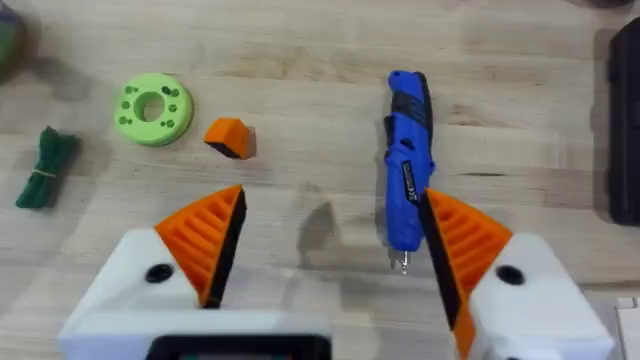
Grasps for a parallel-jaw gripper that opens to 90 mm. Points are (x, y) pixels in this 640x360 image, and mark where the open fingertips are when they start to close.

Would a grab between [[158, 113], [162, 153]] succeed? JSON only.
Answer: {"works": true}

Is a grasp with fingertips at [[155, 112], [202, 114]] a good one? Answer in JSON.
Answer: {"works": true}

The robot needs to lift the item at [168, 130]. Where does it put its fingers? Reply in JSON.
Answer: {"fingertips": [[158, 111], [183, 76]]}

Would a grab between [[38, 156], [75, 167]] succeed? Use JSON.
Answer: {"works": true}

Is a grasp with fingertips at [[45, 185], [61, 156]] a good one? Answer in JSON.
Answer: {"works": false, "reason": "too_narrow"}

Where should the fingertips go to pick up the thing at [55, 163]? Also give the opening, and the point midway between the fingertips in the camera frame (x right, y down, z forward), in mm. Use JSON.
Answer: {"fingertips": [[33, 164], [75, 175]], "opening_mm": 56, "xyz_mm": [-327, -6, 443]}

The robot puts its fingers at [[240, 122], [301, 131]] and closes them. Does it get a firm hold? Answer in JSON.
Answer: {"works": false, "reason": "finger_hits_object"}

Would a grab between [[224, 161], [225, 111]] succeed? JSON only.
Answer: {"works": true}

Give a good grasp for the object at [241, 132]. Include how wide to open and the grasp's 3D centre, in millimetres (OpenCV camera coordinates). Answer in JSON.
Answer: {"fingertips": [[197, 123], [257, 150]], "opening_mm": 74, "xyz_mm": [-107, -42, 403]}

